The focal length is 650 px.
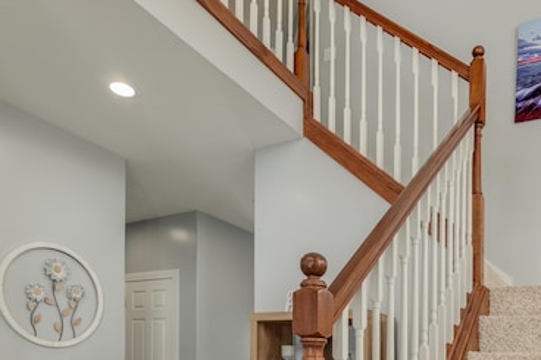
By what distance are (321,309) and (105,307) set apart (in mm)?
3192

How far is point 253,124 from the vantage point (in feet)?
12.2

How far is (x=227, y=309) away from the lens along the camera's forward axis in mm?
6115

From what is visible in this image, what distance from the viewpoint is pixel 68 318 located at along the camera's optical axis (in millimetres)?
4261

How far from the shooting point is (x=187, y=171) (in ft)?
15.9

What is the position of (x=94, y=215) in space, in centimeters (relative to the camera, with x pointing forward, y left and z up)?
(455, 121, -25)

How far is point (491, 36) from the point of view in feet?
13.8

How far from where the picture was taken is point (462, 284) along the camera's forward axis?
2.61 meters

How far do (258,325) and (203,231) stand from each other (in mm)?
2659

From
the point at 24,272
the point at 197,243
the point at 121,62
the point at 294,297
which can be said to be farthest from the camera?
the point at 197,243

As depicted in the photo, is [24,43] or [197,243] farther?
[197,243]

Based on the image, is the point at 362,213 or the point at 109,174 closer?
the point at 362,213

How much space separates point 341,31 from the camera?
4.82 metres

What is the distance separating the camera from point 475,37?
14.0ft

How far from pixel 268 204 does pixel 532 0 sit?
2.10 m

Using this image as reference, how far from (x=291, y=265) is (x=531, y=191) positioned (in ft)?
5.03

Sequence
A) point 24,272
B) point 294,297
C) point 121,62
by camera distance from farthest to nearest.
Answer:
1. point 24,272
2. point 121,62
3. point 294,297

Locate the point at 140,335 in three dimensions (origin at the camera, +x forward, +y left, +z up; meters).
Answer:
(6.43, 1.29, -1.55)

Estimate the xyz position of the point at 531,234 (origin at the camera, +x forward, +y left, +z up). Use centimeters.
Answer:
(382, -158, -33)

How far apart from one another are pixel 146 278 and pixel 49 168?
2.34 metres

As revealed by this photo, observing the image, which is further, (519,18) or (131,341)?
(131,341)

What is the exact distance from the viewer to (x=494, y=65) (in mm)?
4166

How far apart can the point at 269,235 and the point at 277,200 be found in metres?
0.22
